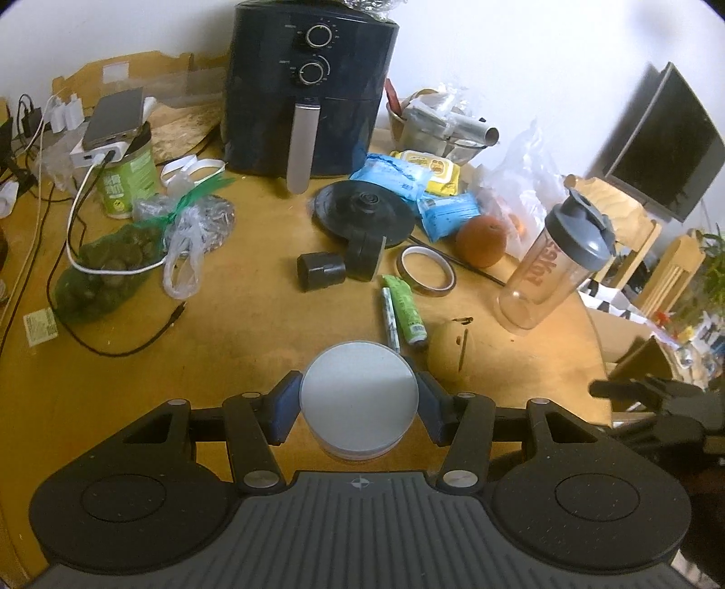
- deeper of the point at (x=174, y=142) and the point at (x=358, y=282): point at (x=174, y=142)
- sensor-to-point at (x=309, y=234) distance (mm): 324
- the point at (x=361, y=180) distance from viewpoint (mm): 388
